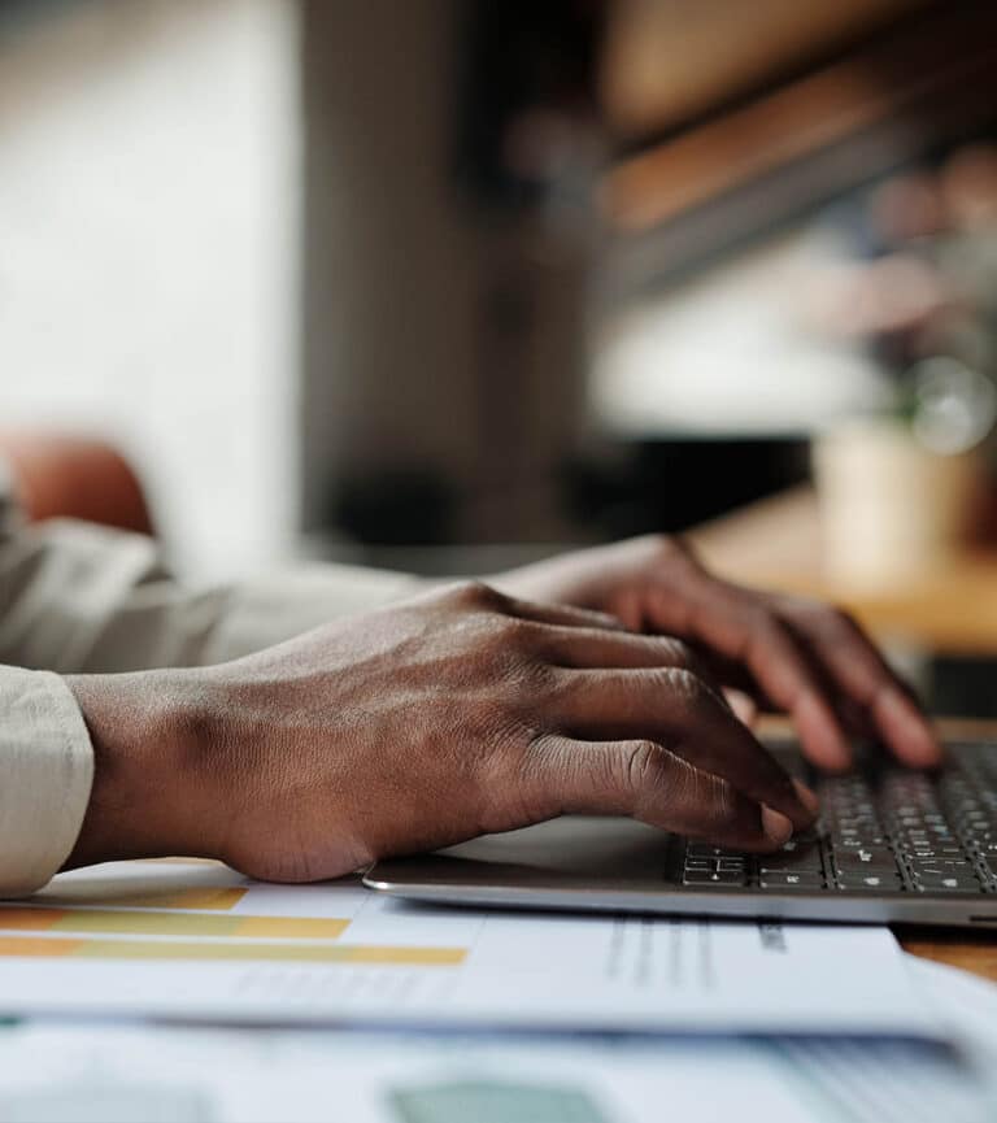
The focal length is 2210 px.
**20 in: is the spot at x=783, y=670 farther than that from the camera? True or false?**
true

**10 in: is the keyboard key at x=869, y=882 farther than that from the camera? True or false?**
true

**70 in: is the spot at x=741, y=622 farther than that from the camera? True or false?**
false

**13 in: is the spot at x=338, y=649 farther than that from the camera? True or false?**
true

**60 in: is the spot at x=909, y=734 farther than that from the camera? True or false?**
false

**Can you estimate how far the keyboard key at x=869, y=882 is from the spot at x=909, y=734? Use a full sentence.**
The 3D distance between the spot at x=909, y=734 and the keyboard key at x=869, y=882 comes to 22.2 cm.

